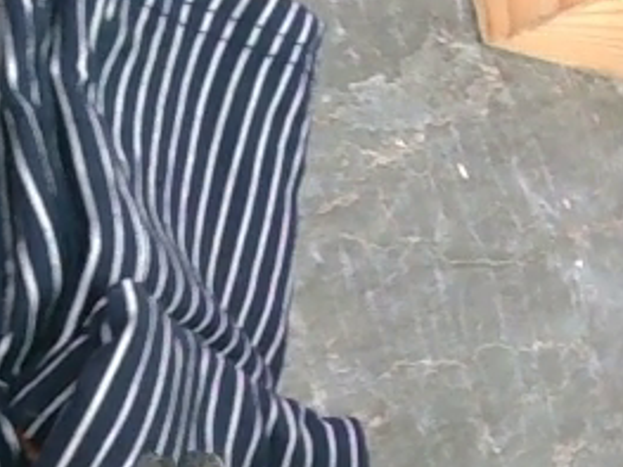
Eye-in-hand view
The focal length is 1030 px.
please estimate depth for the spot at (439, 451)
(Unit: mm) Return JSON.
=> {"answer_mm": 320}
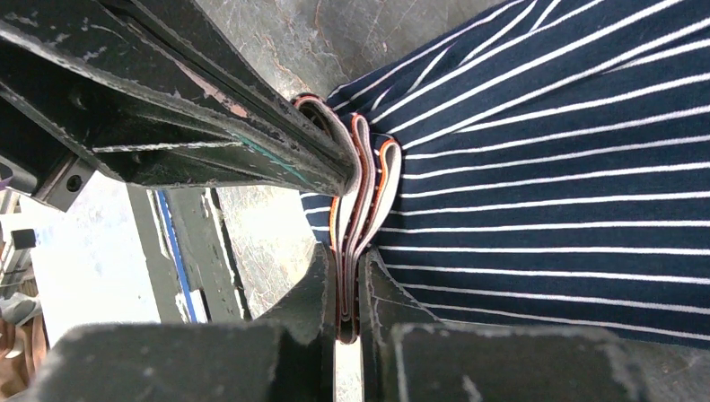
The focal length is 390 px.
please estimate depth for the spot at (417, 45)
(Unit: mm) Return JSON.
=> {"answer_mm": 135}
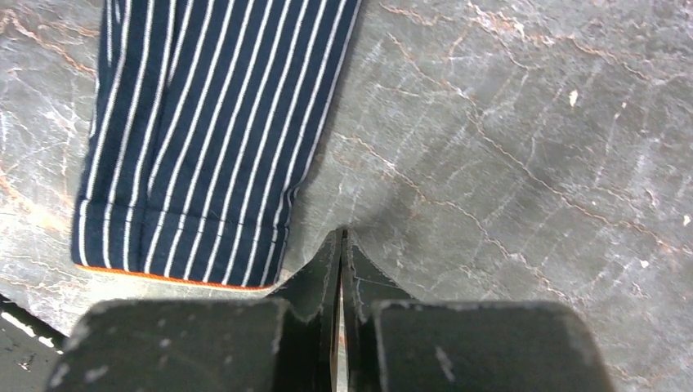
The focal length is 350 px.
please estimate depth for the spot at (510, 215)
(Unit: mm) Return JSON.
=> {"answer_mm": 149}
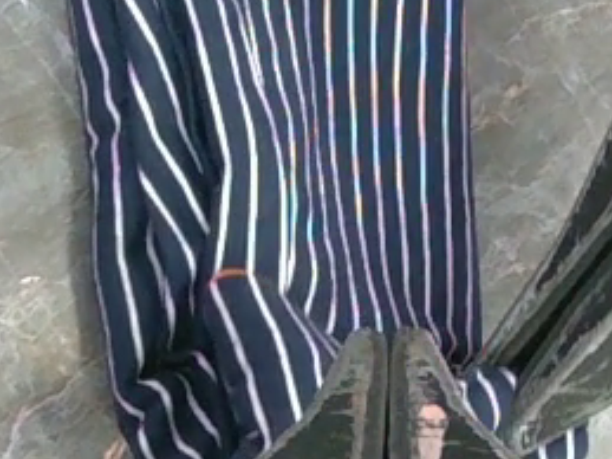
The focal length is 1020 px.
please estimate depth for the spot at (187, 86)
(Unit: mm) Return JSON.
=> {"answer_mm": 217}
